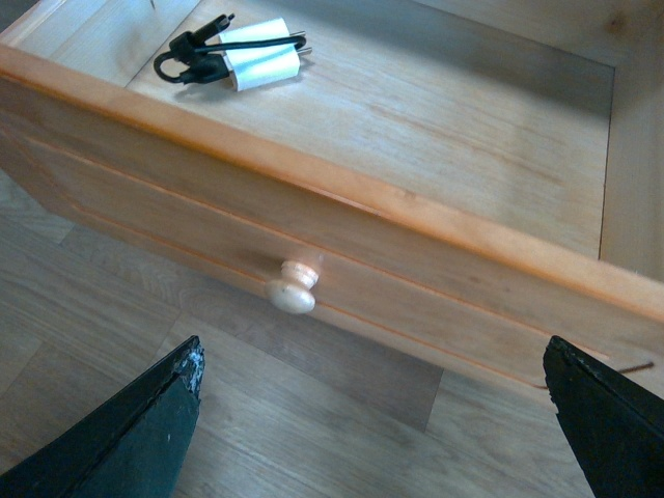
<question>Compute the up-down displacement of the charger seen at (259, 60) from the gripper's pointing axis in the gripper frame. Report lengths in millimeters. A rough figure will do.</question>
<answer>up by 44 mm</answer>
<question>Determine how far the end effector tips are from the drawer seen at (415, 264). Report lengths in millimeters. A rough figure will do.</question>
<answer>about 59 mm</answer>
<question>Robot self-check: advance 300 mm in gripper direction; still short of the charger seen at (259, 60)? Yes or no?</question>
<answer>no</answer>
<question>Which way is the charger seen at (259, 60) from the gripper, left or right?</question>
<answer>left</answer>
